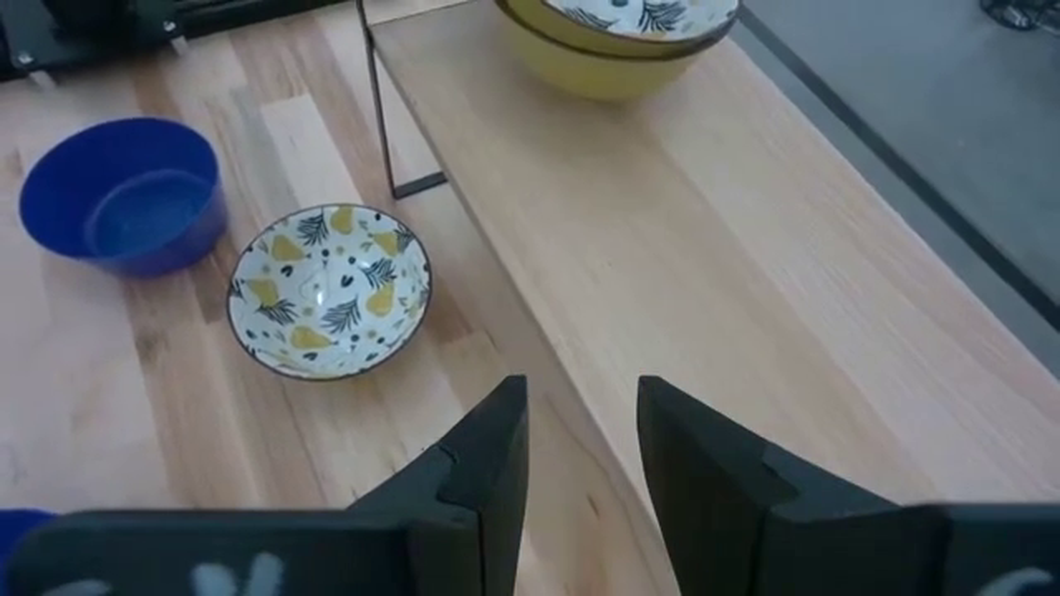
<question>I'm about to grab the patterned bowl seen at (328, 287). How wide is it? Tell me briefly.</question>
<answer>It measures about 0.118 m.</answer>
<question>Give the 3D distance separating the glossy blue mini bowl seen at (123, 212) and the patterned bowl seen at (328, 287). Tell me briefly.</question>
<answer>About 0.173 m.</answer>
